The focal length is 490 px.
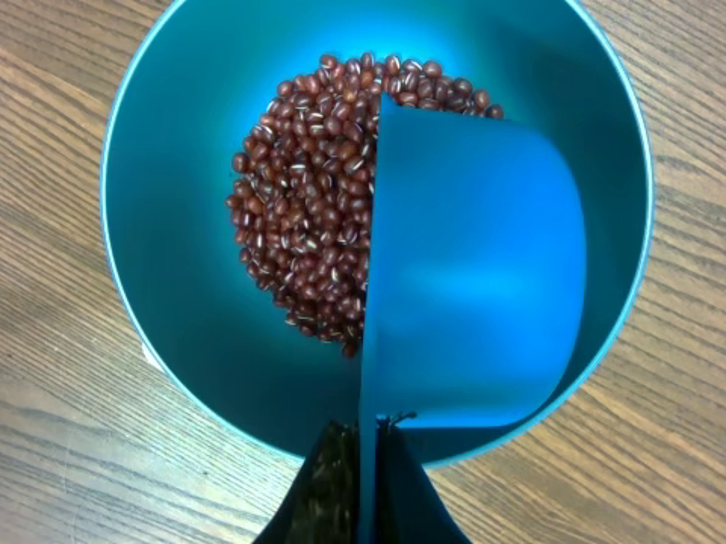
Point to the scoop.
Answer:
(477, 272)

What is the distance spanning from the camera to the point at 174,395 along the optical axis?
276 millimetres

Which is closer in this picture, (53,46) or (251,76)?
(251,76)

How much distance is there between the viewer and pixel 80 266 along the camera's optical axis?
0.27 m

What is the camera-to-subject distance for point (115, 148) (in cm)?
15.4

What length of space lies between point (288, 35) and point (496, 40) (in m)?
0.07

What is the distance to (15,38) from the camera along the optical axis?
249 millimetres

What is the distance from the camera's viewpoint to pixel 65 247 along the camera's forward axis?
26.6cm

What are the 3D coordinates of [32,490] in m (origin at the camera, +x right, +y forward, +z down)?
(-0.199, 0.297, 0.131)

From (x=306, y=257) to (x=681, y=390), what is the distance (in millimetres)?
206

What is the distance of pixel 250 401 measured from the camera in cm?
17.4

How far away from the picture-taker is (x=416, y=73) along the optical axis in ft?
0.62

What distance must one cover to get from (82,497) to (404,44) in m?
0.31

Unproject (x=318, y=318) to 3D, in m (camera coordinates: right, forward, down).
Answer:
(-0.018, 0.201, 0.019)

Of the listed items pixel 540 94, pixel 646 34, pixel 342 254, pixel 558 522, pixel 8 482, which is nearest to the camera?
pixel 540 94

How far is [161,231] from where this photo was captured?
0.18 m

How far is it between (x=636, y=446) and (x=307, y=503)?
0.25m

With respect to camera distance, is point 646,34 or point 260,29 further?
point 646,34
